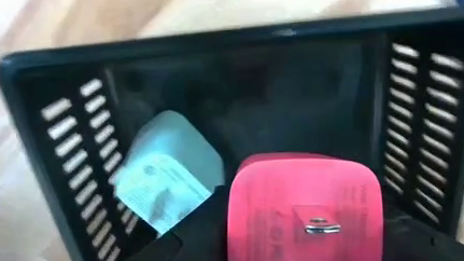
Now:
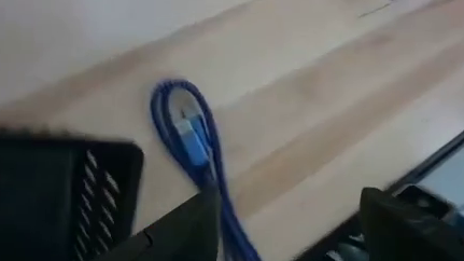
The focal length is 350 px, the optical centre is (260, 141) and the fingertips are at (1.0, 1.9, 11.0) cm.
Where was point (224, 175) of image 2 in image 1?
out of view
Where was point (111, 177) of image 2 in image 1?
[443, 56]
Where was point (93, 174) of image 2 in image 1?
[407, 62]
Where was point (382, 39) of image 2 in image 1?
out of view
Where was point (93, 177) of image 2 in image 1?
[408, 66]
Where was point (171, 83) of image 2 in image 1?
out of view
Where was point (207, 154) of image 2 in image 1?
out of view
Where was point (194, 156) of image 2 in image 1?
out of view
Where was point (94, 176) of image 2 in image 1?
[410, 63]
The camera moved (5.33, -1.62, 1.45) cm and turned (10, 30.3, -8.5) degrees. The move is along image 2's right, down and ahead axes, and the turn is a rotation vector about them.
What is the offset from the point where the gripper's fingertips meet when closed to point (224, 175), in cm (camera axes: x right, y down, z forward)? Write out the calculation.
In image 1: out of view, so can't triangulate
Depth ~ 19.3 cm
Right of the camera = (x - centre x) * depth / focal length = (224 - 260) * 19.3 / 350 = -2.0 cm
Down from the camera = (y - centre y) * depth / focal length = (175 - 141) * 19.3 / 350 = 1.9 cm
Offset = (right, down, depth) - fingertips = (-2.0, 1.9, 19.3) - (1.0, 1.9, 11.0) = (-3.0, 0.0, 8.3) cm
Would the fingertips close on that exact spot? no
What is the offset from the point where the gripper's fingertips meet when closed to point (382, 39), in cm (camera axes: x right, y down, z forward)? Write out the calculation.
In image 1: out of view, so can't triangulate
Depth ~ 23.7 cm
Right of the camera = (x - centre x) * depth / focal length = (382 - 260) * 23.7 / 350 = 8.3 cm
Down from the camera = (y - centre y) * depth / focal length = (39 - 141) * 23.7 / 350 = -6.9 cm
Offset = (right, down, depth) - fingertips = (8.3, -6.9, 23.7) - (1.0, 1.9, 11.0) = (7.3, -8.8, 12.7) cm
Would the fingertips close on that exact spot? no
